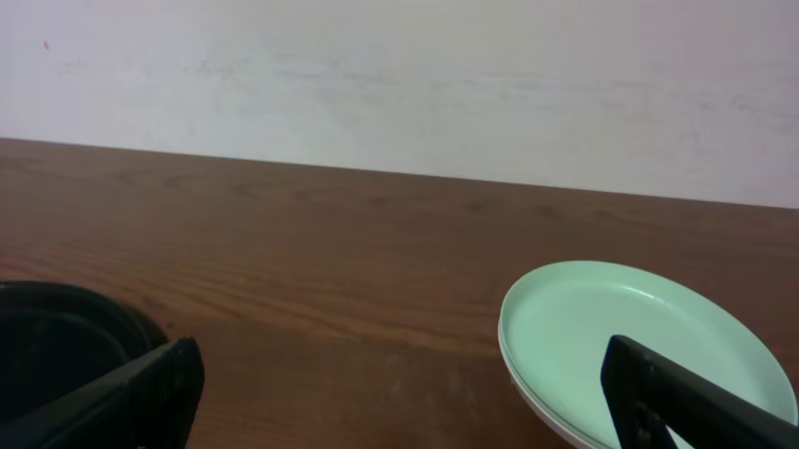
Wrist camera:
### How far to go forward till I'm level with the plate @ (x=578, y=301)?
0.224 m.

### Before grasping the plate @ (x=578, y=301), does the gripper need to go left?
No.

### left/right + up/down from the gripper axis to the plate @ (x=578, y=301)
Right 0.159 m; down 0.139 m.

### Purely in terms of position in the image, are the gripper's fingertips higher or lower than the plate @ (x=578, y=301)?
Lower.

